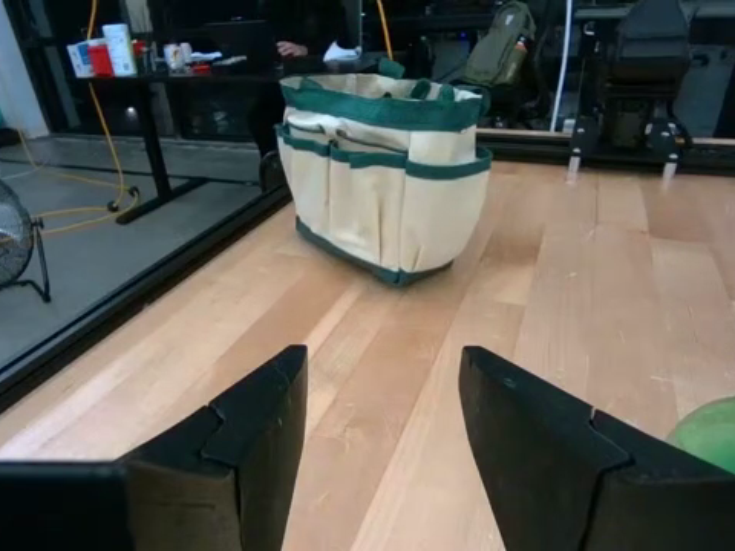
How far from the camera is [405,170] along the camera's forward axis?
1.134 ft

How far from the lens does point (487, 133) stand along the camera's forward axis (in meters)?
0.74

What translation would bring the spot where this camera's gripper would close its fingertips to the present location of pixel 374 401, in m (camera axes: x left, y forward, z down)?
(0.000, 0.181, 0.054)

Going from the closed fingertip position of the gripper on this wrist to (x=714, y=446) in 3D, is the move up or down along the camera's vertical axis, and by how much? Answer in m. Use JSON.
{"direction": "down", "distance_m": 0.046}

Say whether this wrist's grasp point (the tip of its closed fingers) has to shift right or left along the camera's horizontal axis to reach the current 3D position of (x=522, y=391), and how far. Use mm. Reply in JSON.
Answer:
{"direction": "right", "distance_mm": 22}

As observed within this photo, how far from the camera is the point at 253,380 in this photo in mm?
85

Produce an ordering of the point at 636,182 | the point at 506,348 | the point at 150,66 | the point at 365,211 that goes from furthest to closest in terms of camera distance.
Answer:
1. the point at 150,66
2. the point at 636,182
3. the point at 365,211
4. the point at 506,348

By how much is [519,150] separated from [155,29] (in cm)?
293.0

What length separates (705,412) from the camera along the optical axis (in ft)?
0.68

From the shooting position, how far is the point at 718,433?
19.9 cm

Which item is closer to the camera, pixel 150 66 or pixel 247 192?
pixel 150 66

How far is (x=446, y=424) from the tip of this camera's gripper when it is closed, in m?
0.18

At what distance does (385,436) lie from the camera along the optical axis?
268 millimetres

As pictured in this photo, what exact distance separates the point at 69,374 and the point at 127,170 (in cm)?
335.2

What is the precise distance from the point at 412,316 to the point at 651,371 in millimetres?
154

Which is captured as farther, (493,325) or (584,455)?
(493,325)

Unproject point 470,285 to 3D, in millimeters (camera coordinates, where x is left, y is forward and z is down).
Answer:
(-82, 404, 8)

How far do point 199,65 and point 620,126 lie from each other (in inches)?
78.28

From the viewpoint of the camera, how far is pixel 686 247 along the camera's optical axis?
1.474 feet

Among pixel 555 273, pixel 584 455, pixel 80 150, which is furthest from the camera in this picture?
pixel 80 150

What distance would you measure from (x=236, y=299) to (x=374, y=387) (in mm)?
150

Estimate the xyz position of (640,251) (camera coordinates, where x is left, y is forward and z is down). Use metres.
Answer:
(-0.238, 0.446, -0.021)

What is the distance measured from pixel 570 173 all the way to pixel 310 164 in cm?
37.7

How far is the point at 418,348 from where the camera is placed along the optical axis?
13.15 inches

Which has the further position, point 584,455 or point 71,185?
point 71,185

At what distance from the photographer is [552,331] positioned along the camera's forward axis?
348 millimetres

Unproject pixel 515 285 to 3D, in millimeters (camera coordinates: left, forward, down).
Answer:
(-117, 402, 8)
